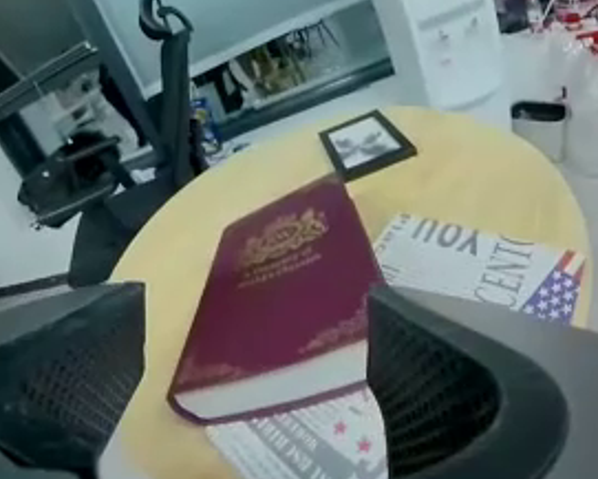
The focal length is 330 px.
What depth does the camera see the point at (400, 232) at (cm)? 31.9 centimeters.
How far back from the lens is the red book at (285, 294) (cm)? 25.4 centimeters.
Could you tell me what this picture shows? A gripper reaches toward a thick maroon book lying on a round yellow table, with printed papers and a small black frame nearby and an office-like room behind.
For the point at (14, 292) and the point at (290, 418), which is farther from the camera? The point at (14, 292).
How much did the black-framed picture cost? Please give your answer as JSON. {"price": null, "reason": "The photo doesn't show what the framed picture cost."}
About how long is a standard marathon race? A standard marathon is about 42.2 kilometres long.
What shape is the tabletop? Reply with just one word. Round
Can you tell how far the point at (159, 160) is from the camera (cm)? 152.2 centimeters.
